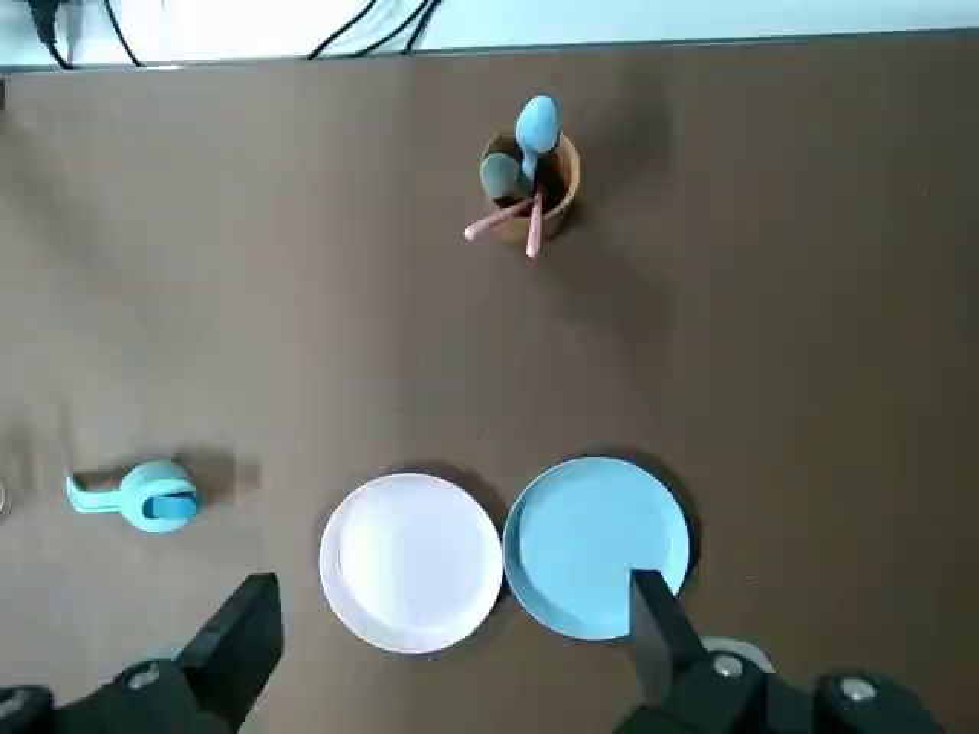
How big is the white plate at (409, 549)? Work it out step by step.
Physical size ≈ 18.4 cm
Opposite edges: (320, 563), (502, 563)
Size in pixels = 502 - 320 = 182 px
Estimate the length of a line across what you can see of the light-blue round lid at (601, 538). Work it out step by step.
Physical size ≈ 18.6 cm
Opposite edges: (522, 604), (666, 486)
Size in pixels = sqrt((666 - 522)^2 + (604 - 486)^2) = 186 px
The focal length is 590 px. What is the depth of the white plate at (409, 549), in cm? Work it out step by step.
Distance from the camera = focal length * physical size / size in pixels = 590 * 18.4 / 182 = 59.6 cm
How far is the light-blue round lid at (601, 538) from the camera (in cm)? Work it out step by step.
Distance from the camera = focal length * physical size / size in pixels = 590 * 18.6 / 186 = 59.0 cm
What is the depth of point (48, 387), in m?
0.61
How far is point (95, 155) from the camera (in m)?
0.60
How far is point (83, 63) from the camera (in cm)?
59.6
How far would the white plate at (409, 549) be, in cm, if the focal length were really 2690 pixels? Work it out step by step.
Distance from the camera = focal length * physical size / size in pixels = 2690 * 18.4 / 182 = 272.0 cm
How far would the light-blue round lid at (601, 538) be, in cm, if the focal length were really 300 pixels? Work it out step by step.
Distance from the camera = focal length * physical size / size in pixels = 300 * 18.6 / 186 = 30.0 cm
